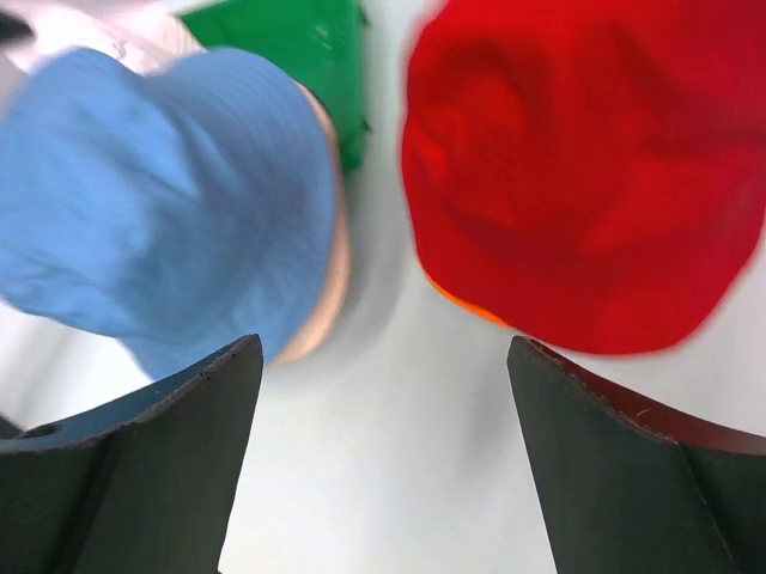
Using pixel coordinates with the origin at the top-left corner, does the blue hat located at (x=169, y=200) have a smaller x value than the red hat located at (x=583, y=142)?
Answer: Yes.
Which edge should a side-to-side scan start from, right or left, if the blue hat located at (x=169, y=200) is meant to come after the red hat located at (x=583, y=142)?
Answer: Right.
